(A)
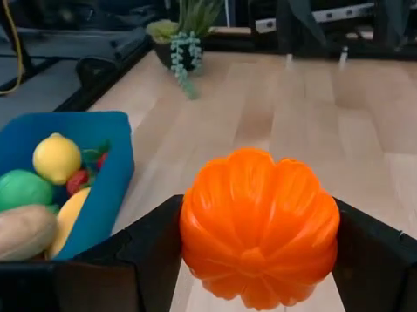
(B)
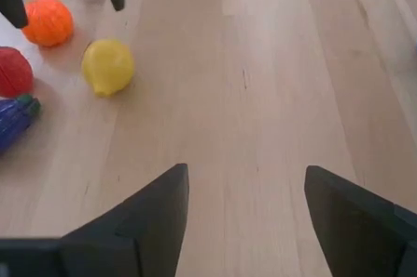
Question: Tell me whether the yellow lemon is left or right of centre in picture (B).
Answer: left

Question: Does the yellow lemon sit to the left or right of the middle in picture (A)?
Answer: left

